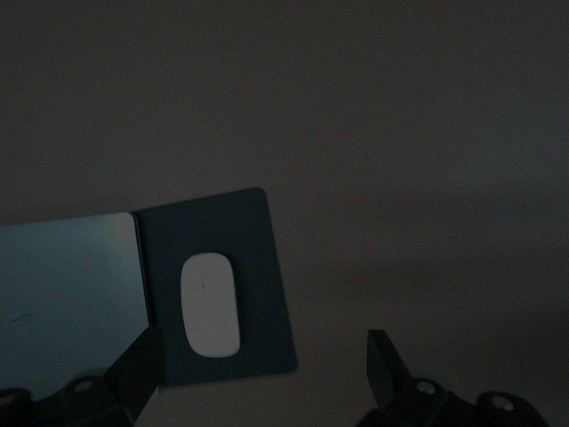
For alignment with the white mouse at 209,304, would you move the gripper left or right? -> left
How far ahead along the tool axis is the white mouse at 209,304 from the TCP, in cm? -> about 19.8 cm
